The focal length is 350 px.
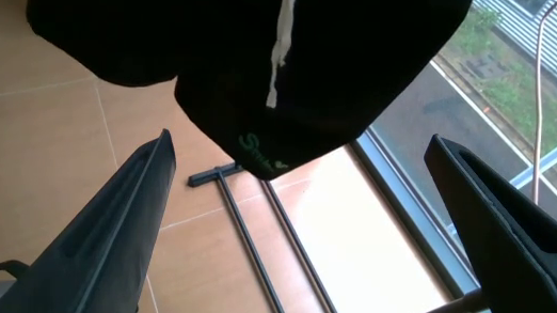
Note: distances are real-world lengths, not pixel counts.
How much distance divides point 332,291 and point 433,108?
710 mm

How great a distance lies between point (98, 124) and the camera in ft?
4.670

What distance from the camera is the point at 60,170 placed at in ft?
4.189

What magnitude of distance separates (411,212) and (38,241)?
1334mm

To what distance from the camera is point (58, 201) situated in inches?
47.53

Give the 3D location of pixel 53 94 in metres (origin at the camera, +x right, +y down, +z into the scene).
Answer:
(-0.976, -0.269, 1.475)

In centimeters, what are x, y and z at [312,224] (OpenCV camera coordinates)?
(12.6, 25.8, 129.7)

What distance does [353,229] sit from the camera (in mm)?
1314

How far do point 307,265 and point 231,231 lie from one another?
11.75 inches

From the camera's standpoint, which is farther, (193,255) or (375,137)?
(375,137)

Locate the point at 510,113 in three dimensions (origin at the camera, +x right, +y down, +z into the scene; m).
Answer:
(0.638, -0.117, 0.945)

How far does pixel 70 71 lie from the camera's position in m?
1.569

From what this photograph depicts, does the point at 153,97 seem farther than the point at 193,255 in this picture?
Yes

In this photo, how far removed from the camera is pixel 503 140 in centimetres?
99.2

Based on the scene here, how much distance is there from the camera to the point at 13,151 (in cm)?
128.9

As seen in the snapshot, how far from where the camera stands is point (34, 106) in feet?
4.666

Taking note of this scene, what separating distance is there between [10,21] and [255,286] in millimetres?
1771

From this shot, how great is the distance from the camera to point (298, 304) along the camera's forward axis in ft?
3.660

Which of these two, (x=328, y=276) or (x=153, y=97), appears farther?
(x=153, y=97)

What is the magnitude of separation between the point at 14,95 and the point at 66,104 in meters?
0.218

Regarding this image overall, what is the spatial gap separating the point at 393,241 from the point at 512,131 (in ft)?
1.867
